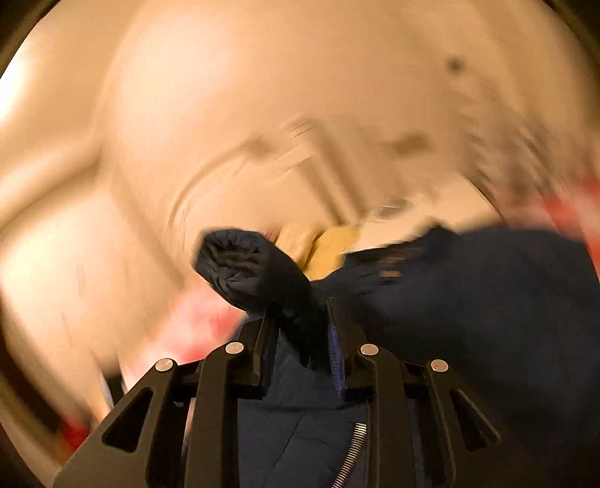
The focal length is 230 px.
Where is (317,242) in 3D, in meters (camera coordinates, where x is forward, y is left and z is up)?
(1.119, -0.077, 0.033)

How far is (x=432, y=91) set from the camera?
0.662m

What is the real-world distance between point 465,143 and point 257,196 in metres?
1.034

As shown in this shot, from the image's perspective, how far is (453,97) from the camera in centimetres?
63.6

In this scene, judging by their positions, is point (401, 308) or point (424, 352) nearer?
point (424, 352)

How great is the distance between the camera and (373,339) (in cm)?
23.4

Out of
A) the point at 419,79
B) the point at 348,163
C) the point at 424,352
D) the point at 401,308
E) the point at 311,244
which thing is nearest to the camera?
the point at 424,352

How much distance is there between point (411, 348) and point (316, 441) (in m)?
0.133

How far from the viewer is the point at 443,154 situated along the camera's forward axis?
2.585 feet

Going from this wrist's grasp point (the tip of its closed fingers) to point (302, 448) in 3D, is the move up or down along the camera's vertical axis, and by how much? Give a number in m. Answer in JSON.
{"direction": "down", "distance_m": 0.154}

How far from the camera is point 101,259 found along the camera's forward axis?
162.3 cm

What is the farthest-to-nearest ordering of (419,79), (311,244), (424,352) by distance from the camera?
(311,244) > (419,79) > (424,352)

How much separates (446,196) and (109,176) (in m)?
2.689

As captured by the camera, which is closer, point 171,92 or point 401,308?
point 401,308

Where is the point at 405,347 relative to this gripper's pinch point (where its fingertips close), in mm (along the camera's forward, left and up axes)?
(78, -106, -64)

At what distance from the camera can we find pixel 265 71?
2.735 feet

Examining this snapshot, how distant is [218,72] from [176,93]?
13.69 inches

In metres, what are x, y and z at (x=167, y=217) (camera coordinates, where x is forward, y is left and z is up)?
(1.544, 1.011, 0.235)

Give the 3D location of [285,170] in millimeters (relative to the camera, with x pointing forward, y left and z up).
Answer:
(1040, 72, 364)

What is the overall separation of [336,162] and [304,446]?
101.2 centimetres

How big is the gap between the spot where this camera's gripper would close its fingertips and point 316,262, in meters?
0.831

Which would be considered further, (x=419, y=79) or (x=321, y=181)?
(x=321, y=181)

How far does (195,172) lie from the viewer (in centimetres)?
126.6

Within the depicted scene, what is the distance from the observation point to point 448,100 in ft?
2.151

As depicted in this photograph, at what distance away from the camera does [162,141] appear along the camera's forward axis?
1.233m

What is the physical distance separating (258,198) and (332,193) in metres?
0.386

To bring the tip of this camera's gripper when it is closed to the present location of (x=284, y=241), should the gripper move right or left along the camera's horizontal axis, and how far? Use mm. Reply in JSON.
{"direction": "left", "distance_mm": 83}
